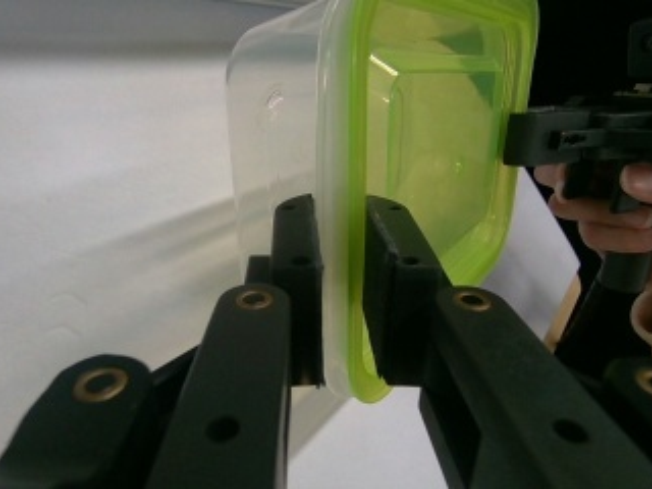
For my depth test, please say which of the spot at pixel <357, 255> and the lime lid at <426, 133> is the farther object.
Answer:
the lime lid at <426, 133>
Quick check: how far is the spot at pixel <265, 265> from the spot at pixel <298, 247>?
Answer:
0.8 centimetres
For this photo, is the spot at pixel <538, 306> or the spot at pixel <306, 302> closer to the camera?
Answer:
the spot at pixel <306, 302>
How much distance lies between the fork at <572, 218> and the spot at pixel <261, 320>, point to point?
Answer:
I don't see a fork.
